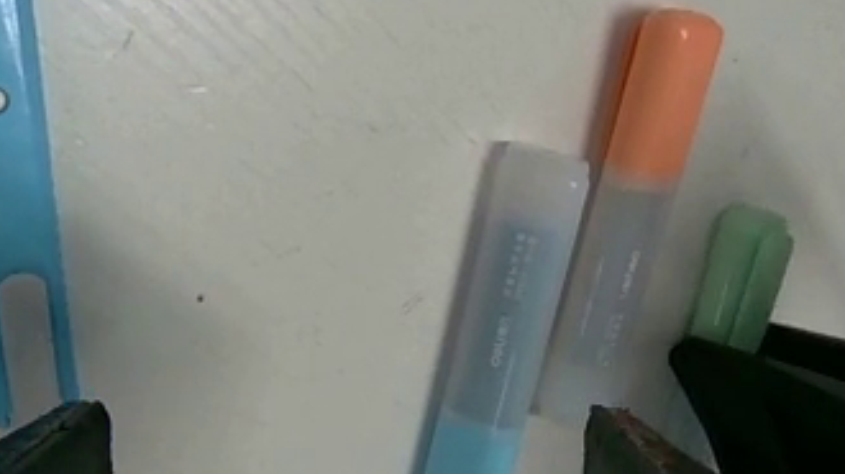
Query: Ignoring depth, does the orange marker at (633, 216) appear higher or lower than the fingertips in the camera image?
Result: Higher.
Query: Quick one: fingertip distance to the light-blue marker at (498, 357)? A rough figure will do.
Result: 12cm.
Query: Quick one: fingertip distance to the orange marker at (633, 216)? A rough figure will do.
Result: 15cm.
